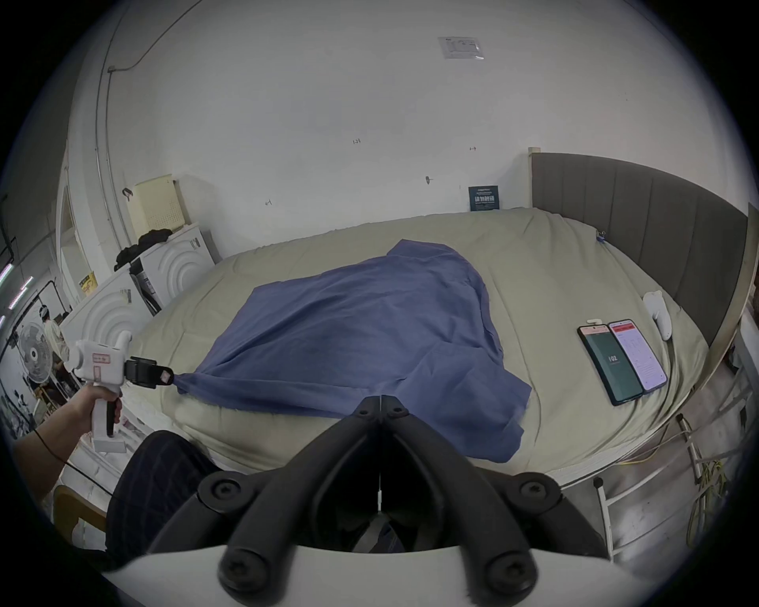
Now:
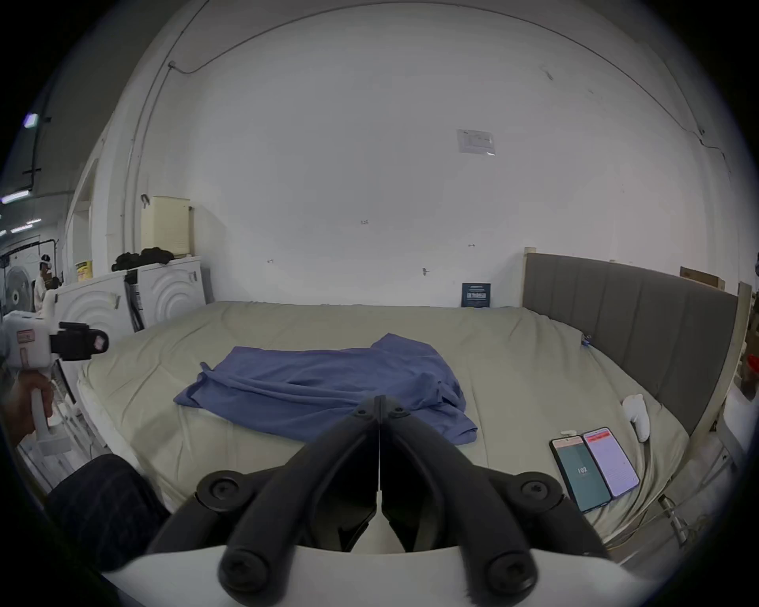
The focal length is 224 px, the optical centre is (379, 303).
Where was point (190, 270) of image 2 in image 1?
[191, 239]
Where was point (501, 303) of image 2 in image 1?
[510, 205]
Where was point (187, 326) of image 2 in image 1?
[202, 289]
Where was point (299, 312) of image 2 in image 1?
[309, 243]
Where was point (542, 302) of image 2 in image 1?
[552, 201]
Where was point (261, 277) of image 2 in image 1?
[263, 221]
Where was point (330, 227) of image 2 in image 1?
[321, 153]
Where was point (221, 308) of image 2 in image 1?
[231, 261]
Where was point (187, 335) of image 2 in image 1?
[205, 296]
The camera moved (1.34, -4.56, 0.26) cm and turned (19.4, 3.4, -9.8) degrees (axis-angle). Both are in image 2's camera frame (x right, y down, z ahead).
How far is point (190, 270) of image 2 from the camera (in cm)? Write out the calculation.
In image 1: (191, 239)
Lens distortion: too large to triangulate
Estimated depth ~ 121.6 cm
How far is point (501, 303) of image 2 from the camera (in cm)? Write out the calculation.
In image 1: (510, 205)
Lens distortion: too large to triangulate
Estimated depth ~ 124.0 cm
